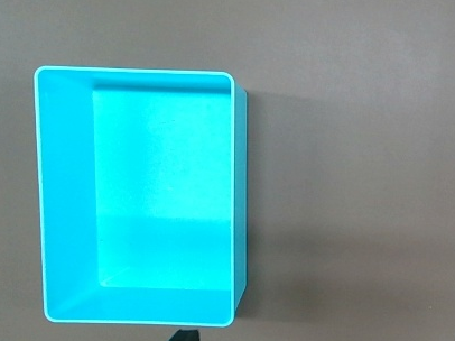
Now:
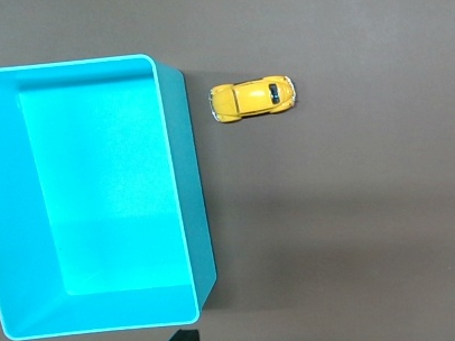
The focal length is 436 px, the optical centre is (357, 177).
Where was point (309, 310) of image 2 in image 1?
[329, 324]
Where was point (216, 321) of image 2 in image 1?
[238, 326]
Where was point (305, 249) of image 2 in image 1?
[331, 265]
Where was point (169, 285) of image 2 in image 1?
[198, 287]
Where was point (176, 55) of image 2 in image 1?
[236, 74]
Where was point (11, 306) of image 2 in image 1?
[55, 289]
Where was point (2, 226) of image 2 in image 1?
[60, 212]
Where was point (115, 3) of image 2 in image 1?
[188, 23]
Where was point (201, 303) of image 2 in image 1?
[235, 309]
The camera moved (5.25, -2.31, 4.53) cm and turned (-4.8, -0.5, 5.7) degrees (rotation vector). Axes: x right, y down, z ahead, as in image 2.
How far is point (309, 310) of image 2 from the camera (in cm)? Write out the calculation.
Same point in image 1: (329, 324)
Lens distortion: small
With the camera's turn undone = (329, 324) rotated by (4.8, 0.5, -5.7) degrees = (346, 286)
Parallax in x = 346 − 309 = 37 px
Pixels from centre = 346 − 357 = -11 px
Depth = (focal length × move right − pixels from centre × move ahead) / parallax = (436 × 5.25 − (-11) × 4.53) / 37 = (2289 − (-49.83)) / 37 = 2338.83 / 37 = 63.2 cm
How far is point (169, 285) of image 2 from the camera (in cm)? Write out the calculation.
Same point in image 1: (198, 287)
Lens distortion: small
With the camera's turn undone = (198, 287) rotated by (4.8, 0.5, -5.7) degrees = (215, 263)
Parallax in x = 215 − 169 = 46 px
Pixels from centre = 215 − 357 = -142 px
Depth = (focal length × move right − pixels from centre × move ahead) / parallax = (436 × 5.25 − (-142) × 4.53) / 46 = (2289 − (-643.26)) / 46 = 2932.26 / 46 = 63.7 cm
